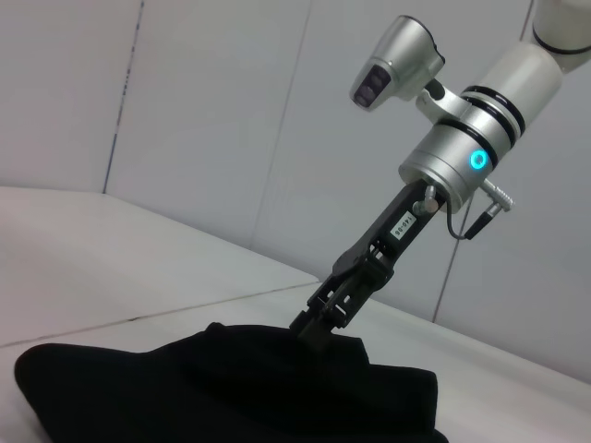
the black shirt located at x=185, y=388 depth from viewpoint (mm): 449
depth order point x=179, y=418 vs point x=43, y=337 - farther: point x=43, y=337
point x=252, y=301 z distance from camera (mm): 770
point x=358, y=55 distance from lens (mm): 982
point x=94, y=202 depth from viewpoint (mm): 1116
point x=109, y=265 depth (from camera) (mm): 752
